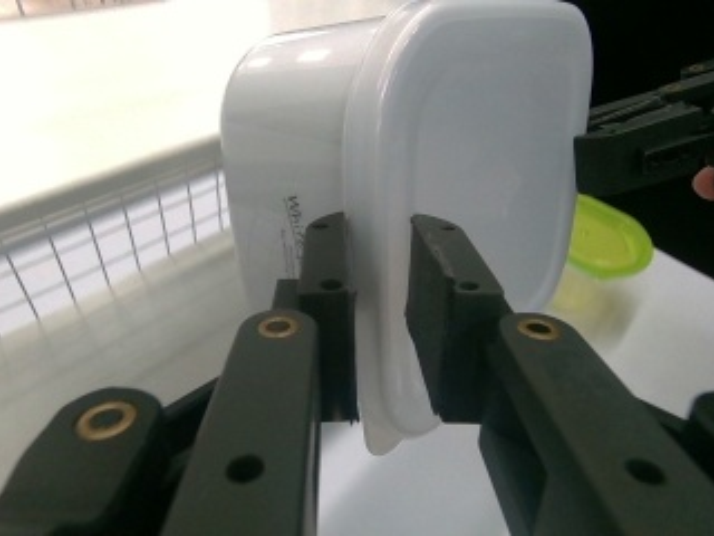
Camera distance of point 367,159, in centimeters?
roughly 11.3 cm
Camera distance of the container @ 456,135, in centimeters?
roughly 15.3 cm
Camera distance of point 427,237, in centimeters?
roughly 10.2 cm
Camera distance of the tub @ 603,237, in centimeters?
roughly 40.2 cm
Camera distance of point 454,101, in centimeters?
roughly 14.2 cm
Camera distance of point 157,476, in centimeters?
roughly 5.9 cm
